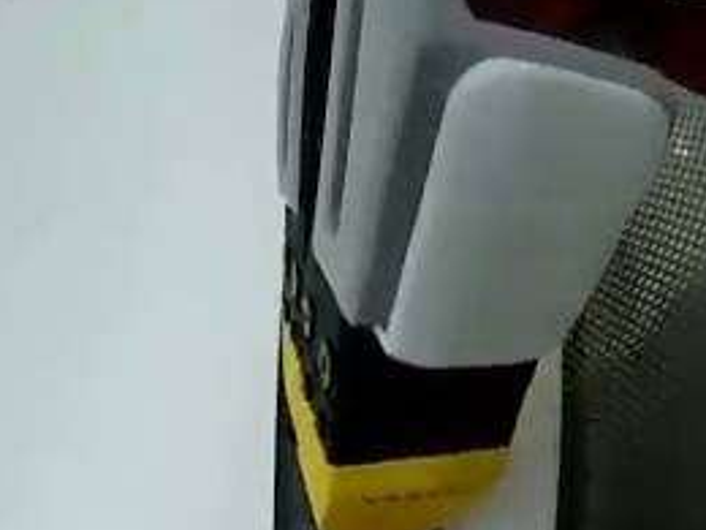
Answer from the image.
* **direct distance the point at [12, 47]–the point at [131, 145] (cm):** 17.1
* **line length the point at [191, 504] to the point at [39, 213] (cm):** 13.4
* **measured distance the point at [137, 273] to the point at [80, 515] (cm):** 8.0
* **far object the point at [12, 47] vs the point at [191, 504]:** point at [12, 47]
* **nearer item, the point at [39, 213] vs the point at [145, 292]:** point at [145, 292]
